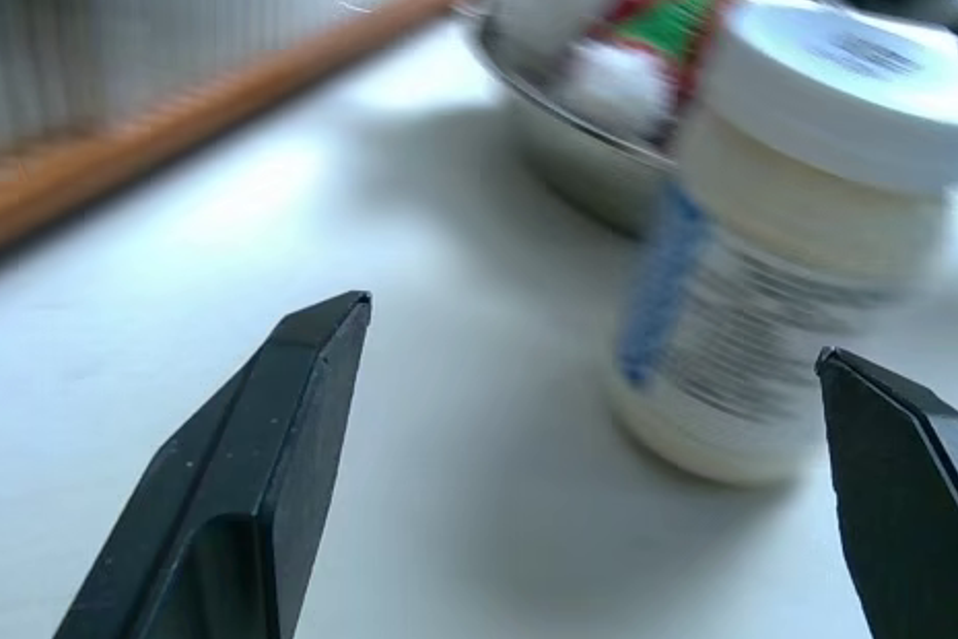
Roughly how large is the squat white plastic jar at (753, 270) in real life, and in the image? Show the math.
Real span ≈ 12.9 cm
Edges: (650, 447), (893, 33)
Span in the image = √((893 - 650)² + (447 - 33)²) = 480 px
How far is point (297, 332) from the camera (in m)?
0.09
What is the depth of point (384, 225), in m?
0.31
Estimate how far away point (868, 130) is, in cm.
17.6
